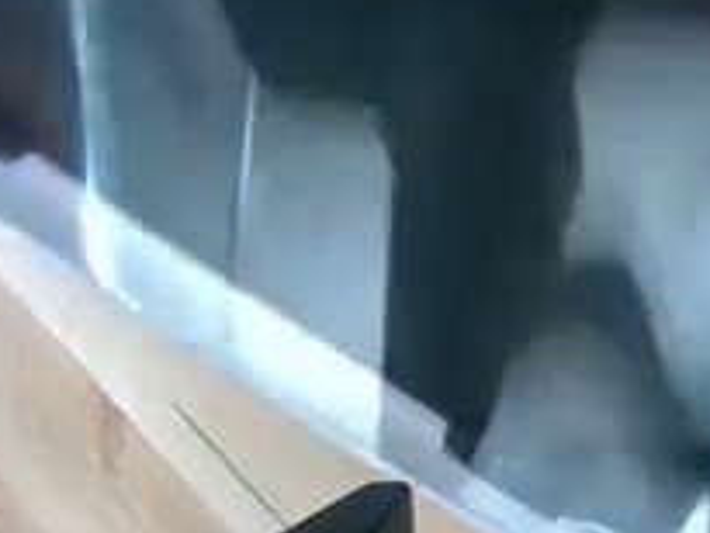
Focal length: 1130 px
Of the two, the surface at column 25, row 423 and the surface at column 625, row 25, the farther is the surface at column 25, row 423.
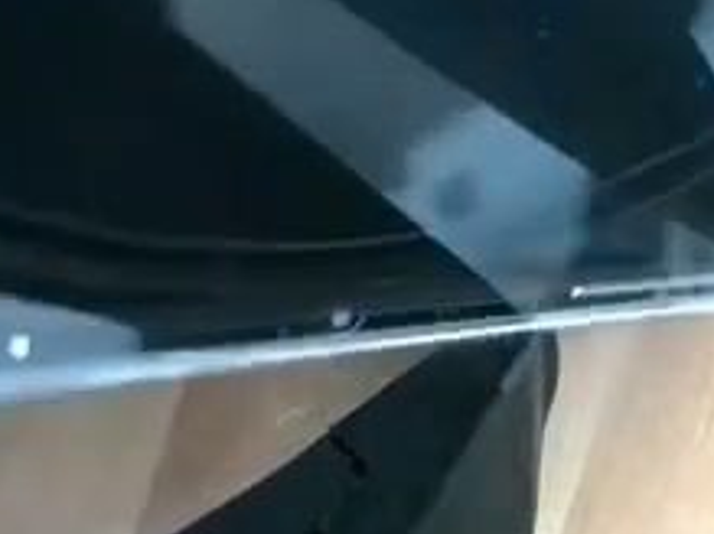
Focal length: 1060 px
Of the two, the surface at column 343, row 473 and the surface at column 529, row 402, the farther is the surface at column 529, row 402.
